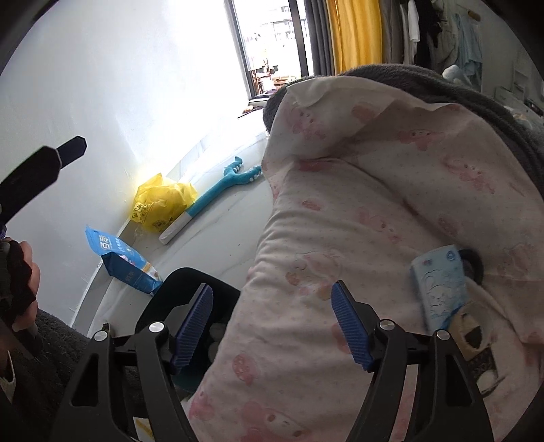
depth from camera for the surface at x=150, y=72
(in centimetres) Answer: Somewhere near 77.9 centimetres.
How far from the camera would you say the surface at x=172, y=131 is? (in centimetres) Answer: It's roughly 108.7 centimetres from the lens.
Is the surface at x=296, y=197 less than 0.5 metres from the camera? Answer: yes
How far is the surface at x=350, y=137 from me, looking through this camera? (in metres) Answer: 0.248 metres or so.
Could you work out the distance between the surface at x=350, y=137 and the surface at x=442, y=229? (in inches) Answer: I get 6.6 inches.
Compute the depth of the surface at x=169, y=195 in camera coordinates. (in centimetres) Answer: Around 88.0 centimetres.
